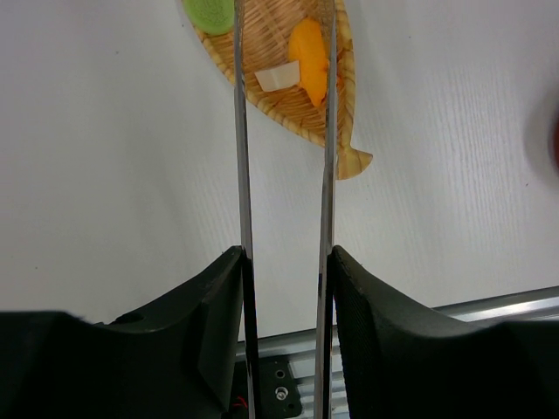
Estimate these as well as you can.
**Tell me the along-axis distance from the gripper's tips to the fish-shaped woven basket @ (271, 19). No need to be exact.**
21 centimeters

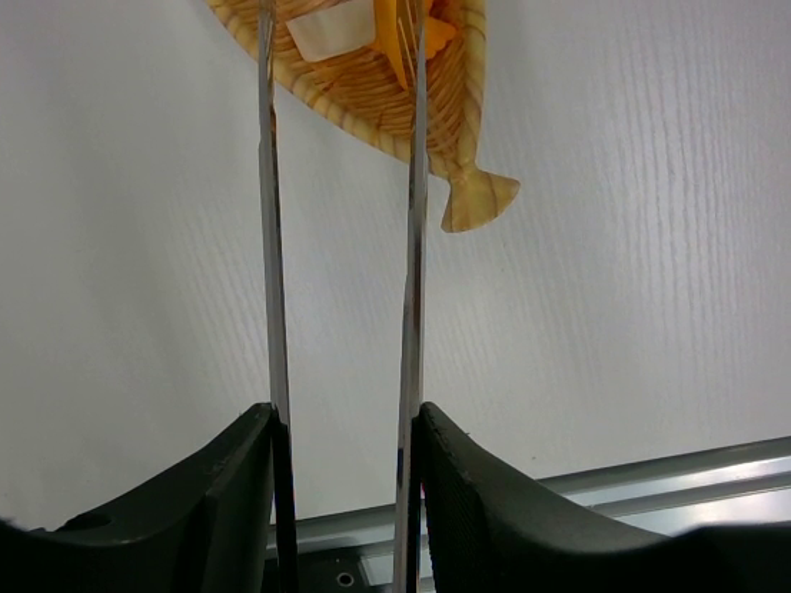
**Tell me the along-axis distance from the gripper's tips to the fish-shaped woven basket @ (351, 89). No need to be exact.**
14 centimeters

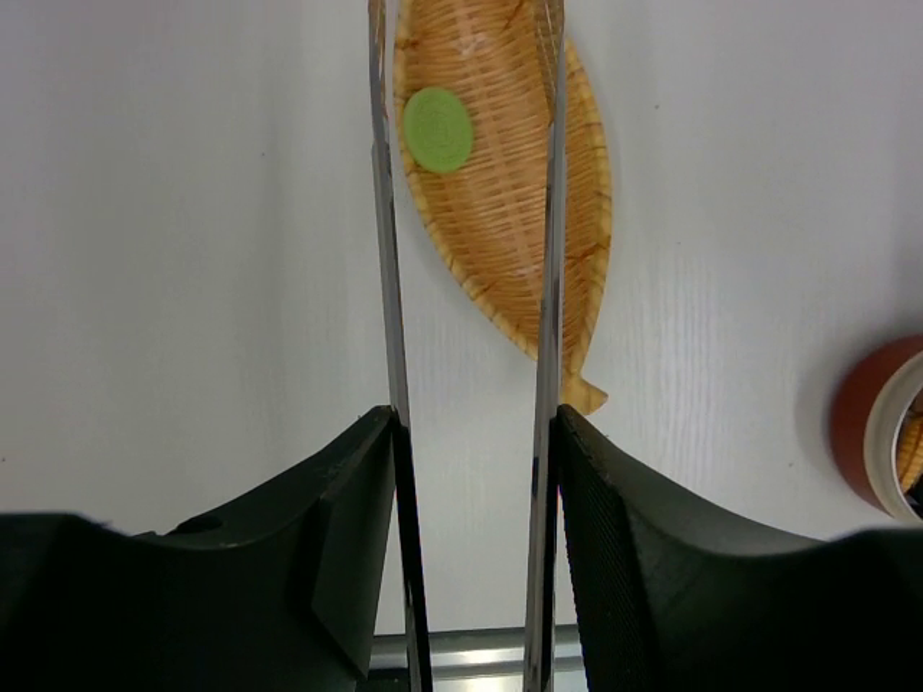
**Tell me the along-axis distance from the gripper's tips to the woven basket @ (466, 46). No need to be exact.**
24 centimeters

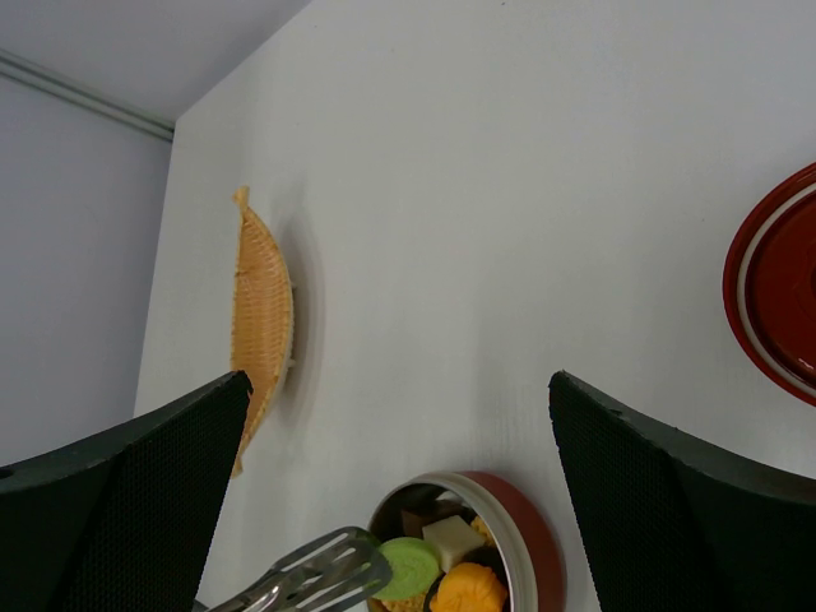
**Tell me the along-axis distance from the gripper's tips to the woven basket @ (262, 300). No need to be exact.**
27 centimeters

